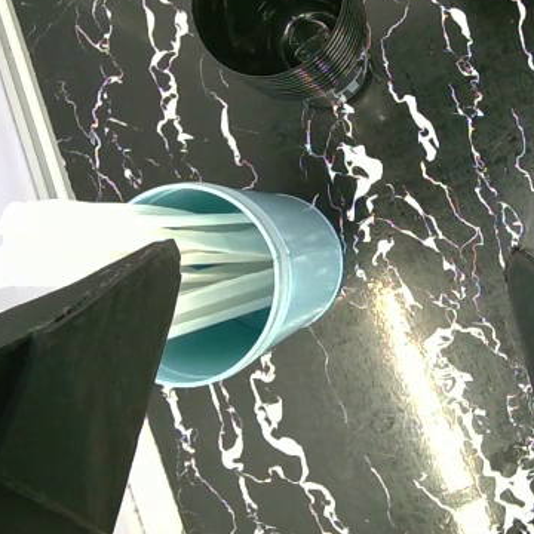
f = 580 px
Query: in the picture, is the black cup at (279,17) down or up relative to the teal cup at (303,239)?
Result: up
Query: Are my jaws positioned on the left of the black cup at (279,17)? (yes/no)
Result: no
Query: Answer left or right: which side of the teal cup at (303,239) is the hand on in the photo?
Result: right
